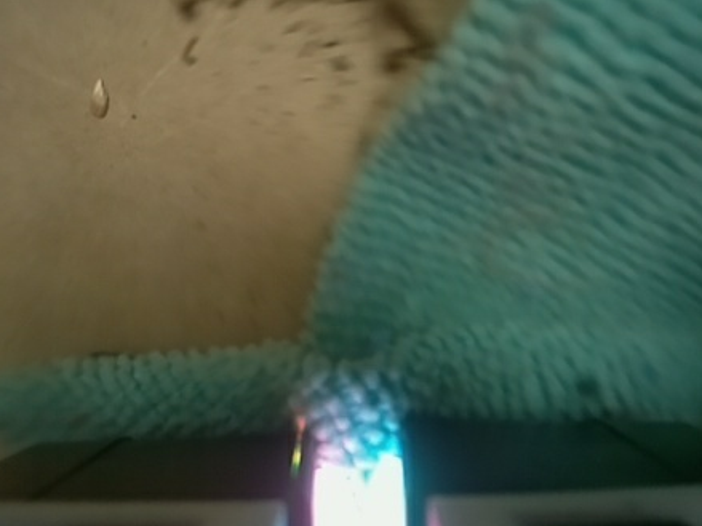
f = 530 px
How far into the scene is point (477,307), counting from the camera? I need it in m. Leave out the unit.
0.062
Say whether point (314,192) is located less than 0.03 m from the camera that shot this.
no
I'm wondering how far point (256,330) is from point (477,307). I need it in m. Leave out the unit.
0.027
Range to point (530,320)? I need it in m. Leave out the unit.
0.062
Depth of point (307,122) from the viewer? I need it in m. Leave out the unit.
0.067
